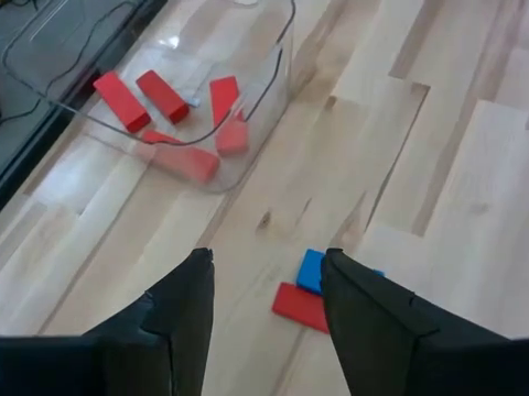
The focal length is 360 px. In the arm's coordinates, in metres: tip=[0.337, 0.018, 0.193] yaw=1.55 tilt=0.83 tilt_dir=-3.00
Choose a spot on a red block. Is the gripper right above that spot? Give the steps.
Red block: pixel (302, 306)
Spot straight below the gripper: (291, 336)
Error right in the picture ≈ 0.010 m
Error up in the picture ≈ 0.020 m
Picture right, in the arm's axes = (cos(yaw), sin(yaw)) = (cos(1.55), sin(1.55)) = (0.021, 1.000)
Picture up, in the arm's axes = (-sin(yaw), cos(yaw)) = (-1.000, 0.021)
Move = error right × picture right + error up × picture up = 0.010 × (0.021, 1.000) + 0.020 × (-1.000, 0.021) = (-0.020, 0.010) m
Target = tip + move = (0.337, 0.018) + (-0.020, 0.010) = (0.317, 0.028) m
Length of the move = √((-0.020)² + 0.010²) = 0.022 m
Lined up (within 0.02 m)? 0.022 ≥ 0.02, so no
